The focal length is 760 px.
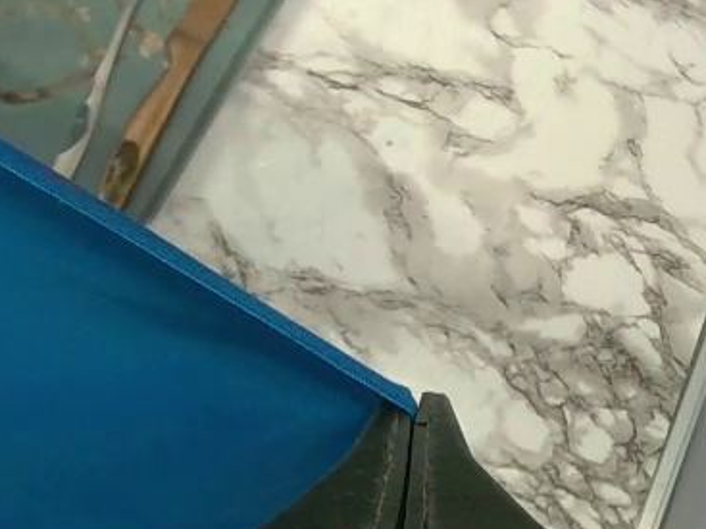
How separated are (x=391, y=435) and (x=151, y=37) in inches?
14.75

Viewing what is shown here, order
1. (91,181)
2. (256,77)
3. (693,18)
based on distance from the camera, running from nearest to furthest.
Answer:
(91,181), (256,77), (693,18)

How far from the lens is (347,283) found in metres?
0.431

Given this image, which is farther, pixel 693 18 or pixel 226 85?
pixel 693 18

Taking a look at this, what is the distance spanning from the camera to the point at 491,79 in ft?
1.544

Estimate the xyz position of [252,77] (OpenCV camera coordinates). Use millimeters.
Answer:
(-56, -106, 449)

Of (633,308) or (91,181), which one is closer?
(91,181)

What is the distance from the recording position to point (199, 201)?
430mm

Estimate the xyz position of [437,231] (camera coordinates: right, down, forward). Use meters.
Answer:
(0.050, -0.019, 0.445)

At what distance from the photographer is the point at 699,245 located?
46.6cm

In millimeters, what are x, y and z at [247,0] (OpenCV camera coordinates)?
(-59, -149, 449)

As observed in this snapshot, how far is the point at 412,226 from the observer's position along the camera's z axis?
444 mm

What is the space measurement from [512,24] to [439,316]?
196 mm

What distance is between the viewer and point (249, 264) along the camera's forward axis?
0.426 m

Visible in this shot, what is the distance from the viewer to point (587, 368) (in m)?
0.439

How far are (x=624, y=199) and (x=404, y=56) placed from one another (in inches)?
6.41

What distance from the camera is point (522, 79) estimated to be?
47.4 centimetres

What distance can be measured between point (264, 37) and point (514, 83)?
0.503 ft

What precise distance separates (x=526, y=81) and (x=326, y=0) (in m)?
0.131

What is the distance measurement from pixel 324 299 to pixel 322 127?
0.100 m

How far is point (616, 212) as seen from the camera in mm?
463

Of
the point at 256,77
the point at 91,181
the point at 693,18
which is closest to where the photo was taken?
the point at 91,181
